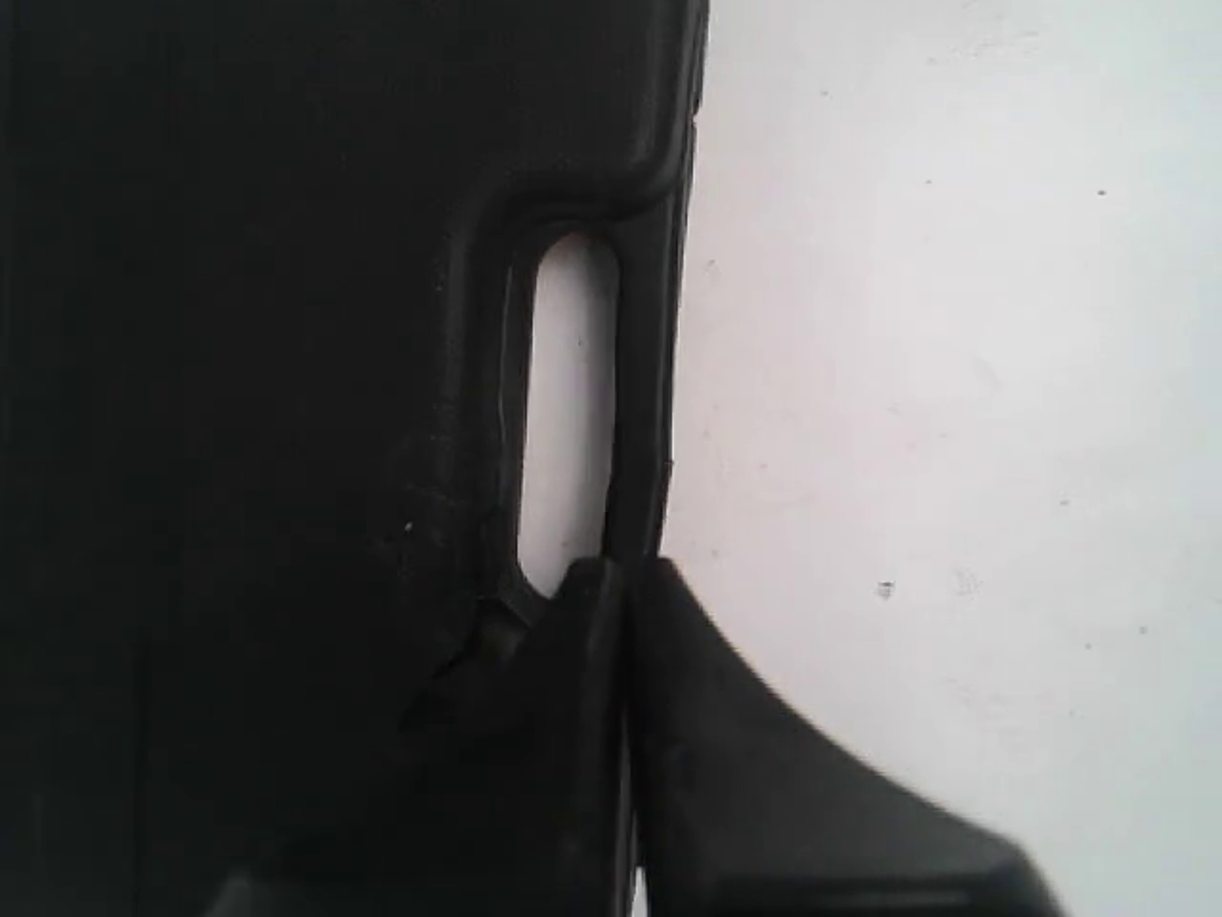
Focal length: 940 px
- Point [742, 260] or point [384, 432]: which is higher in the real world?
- Point [384, 432]
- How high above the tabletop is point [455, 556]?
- About 5.5 cm
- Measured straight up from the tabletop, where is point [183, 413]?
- About 5.7 cm
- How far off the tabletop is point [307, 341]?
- About 5.7 cm
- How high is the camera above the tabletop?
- About 25.7 cm
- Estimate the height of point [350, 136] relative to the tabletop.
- About 5.6 cm
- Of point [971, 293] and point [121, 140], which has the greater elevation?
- Point [121, 140]
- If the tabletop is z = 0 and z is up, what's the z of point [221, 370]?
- About 5.7 cm
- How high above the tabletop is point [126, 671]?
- About 5.6 cm
